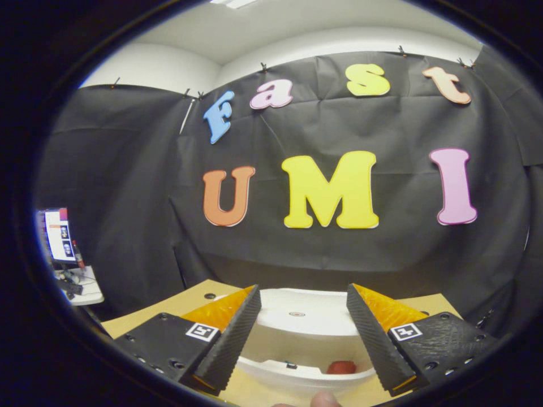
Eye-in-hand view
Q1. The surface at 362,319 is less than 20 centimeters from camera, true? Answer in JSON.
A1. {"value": true}

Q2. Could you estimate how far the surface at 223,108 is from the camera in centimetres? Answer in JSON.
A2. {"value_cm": 89.7}

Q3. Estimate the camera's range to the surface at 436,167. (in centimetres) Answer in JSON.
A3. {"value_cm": 39.7}

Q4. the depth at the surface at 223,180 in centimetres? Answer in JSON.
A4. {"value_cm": 85.0}

